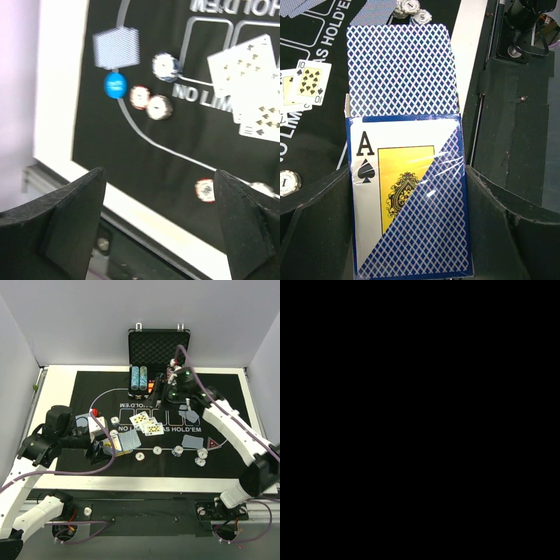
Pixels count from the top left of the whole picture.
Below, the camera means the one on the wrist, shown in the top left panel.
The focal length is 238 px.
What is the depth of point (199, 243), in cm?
41.2
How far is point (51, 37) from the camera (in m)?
0.57
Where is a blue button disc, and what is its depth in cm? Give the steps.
Position in the image: (115, 84)
Edge pixels: (115, 72), (115, 99)
Size in the image = 99 - 72 = 27 px
Actual size ≈ 5.1 cm
Depth = focal length * actual size / size in the image = 238 * 5.1 / 27 = 45.0 cm
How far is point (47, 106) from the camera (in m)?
0.62
